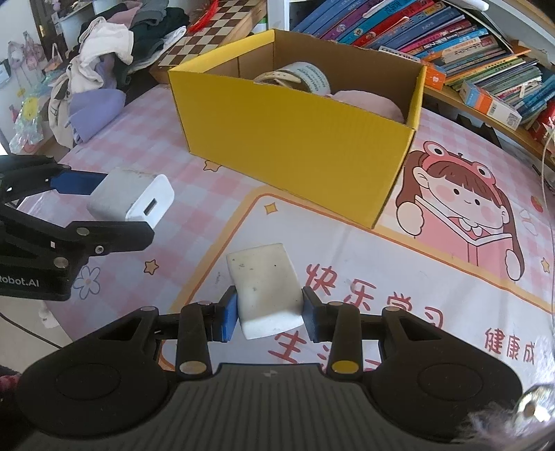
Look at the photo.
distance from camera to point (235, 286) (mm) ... 143
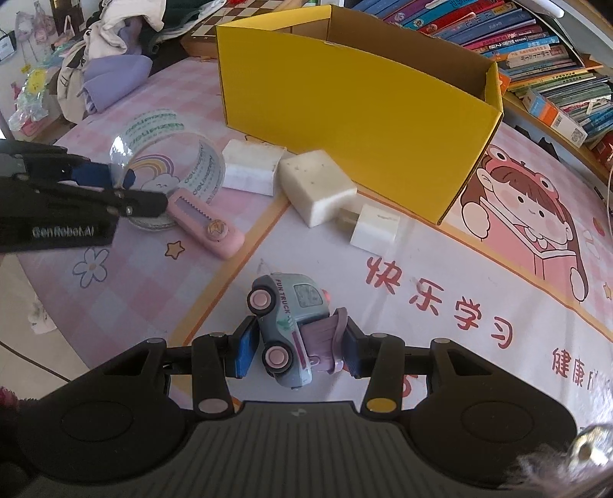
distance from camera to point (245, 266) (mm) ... 198
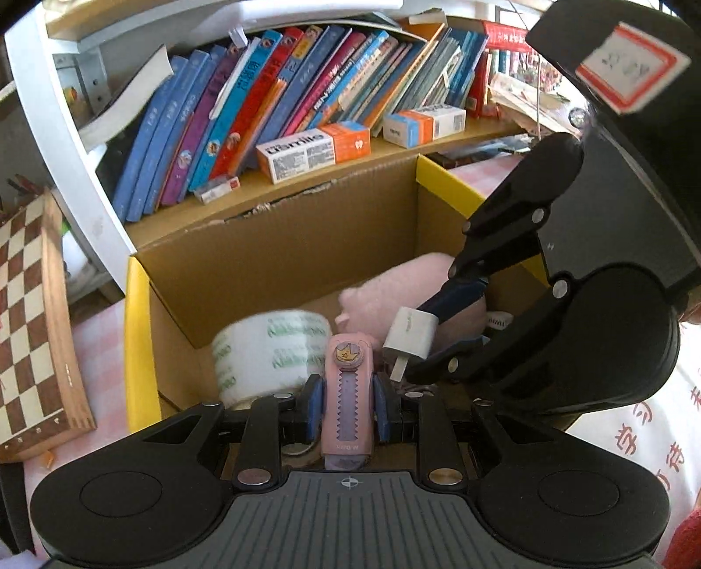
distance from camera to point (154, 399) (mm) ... 138
